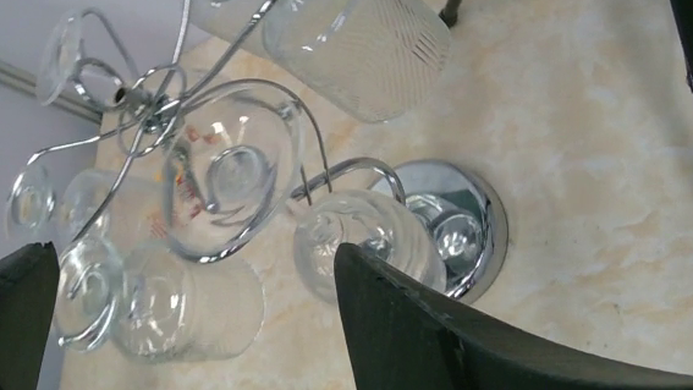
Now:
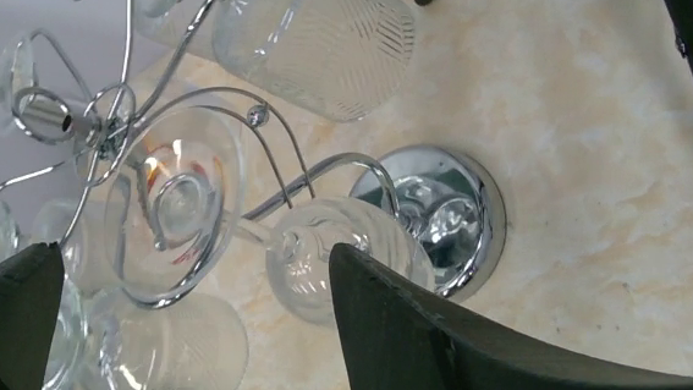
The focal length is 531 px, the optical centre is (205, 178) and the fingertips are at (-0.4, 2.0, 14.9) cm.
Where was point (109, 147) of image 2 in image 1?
[156, 122]
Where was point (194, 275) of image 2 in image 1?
[244, 236]
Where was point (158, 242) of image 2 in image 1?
[211, 204]
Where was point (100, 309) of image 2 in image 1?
[130, 268]
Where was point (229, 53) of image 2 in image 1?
[279, 46]
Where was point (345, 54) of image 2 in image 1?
[385, 59]
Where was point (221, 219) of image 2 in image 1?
[274, 189]
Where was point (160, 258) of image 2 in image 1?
[209, 219]
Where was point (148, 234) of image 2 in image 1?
[198, 197]
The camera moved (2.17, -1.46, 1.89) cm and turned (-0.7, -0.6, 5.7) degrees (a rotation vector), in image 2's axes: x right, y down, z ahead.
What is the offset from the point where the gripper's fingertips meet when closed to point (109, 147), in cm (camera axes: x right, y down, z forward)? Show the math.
Same point in image 1: (156, 122)
Lens distortion: small
Corrected for the turn = (156, 122) rotated by (0.7, 0.6, -5.7) degrees = (156, 120)
Parallax in x = 156 - 109 = 47 px
Pixels from centre = 156 - 205 = -49 px
Depth = (focal length · move right - pixels from centre · move ahead) / parallax = (531 · 2.17 - (-49) · 1.89) / 47 = (1152.27 - (-92.61)) / 47 = 1244.88 / 47 = 26.5 cm
Right of the camera = (x - centre x) · depth / focal length = (109 - 205) · 26.5 / 531 = -4.8 cm
Down from the camera = (y - centre y) · depth / focal length = (147 - 178) · 26.5 / 531 = -1.5 cm
Offset = (right, down, depth) - fingertips = (-4.8, -1.5, 26.5) - (-0.4, 2.0, 14.9) = (-4.4, -3.5, 11.6) cm
Between the fingers? no
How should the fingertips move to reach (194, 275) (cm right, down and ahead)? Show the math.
Same point in image 1: (244, 236)
Lens distortion: small
Corrected for the turn = (244, 236) rotated by (0.7, 0.6, -5.7) degrees = (255, 225)
Parallax in x = 255 - 194 = 61 px
Pixels from centre = 255 - 205 = 50 px
Depth = (focal length · move right - pixels from centre · move ahead) / parallax = (531 · 2.17 - 50 · 1.89) / 61 = (1152.27 - 94.5) / 61 = 1057.77 / 61 = 17.3 cm
Right of the camera = (x - centre x) · depth / focal length = (194 - 205) · 17.3 / 531 = -0.4 cm
Down from the camera = (y - centre y) · depth / focal length = (275 - 178) · 17.3 / 531 = 3.2 cm
Offset = (right, down, depth) - fingertips = (-0.4, 3.2, 17.3) - (-0.4, 2.0, 14.9) = (0.0, 1.2, 2.4) cm
Between the fingers? no
